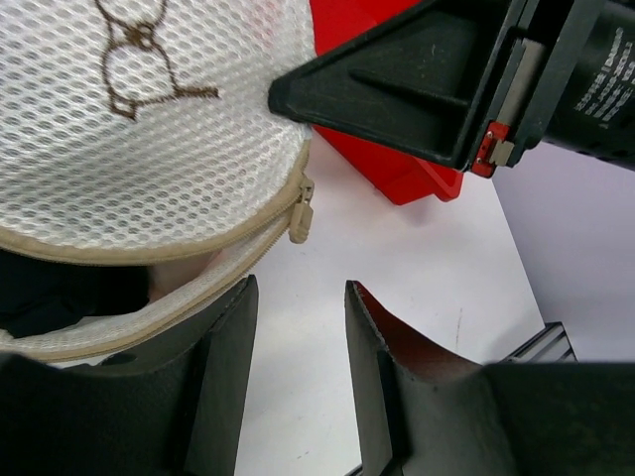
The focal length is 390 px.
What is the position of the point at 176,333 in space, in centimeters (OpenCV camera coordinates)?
(-3.3, 2.2, 9.2)

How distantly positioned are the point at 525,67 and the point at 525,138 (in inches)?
0.95

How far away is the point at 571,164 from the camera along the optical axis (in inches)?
23.61

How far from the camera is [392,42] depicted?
0.487 ft

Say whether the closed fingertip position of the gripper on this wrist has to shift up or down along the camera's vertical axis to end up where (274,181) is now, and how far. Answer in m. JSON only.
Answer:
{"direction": "up", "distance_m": 0.042}

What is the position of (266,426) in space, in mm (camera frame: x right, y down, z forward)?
(-39, 145, 300)

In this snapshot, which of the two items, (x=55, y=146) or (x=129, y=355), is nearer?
(x=129, y=355)

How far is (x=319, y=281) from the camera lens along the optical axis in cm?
37.2

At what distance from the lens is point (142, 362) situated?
0.235 ft

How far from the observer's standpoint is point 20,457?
3.7 cm

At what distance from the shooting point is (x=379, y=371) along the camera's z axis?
0.07m

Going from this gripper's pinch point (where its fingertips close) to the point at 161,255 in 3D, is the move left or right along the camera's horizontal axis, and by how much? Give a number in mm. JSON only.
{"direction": "left", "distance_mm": 51}

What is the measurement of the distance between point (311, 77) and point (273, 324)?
0.22m

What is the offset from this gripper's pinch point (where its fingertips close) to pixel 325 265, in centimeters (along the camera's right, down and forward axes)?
(1.6, 0.7, 23.3)

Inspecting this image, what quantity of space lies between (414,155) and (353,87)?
36mm

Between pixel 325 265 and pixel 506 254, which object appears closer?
pixel 325 265

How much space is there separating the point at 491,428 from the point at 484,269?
0.58 metres

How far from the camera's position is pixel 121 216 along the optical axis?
137 mm

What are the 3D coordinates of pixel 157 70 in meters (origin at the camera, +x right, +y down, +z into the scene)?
(-0.055, -0.059, 0.135)

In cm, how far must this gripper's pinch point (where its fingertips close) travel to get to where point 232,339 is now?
4.7

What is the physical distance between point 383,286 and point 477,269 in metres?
0.20

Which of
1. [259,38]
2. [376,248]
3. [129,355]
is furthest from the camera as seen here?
[376,248]

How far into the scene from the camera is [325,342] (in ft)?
1.17

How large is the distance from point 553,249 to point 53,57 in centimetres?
71.1

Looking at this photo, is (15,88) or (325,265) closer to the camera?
(15,88)

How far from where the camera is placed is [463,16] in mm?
143

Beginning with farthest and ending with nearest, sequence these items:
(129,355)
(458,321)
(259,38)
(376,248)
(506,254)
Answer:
1. (506,254)
2. (458,321)
3. (376,248)
4. (259,38)
5. (129,355)
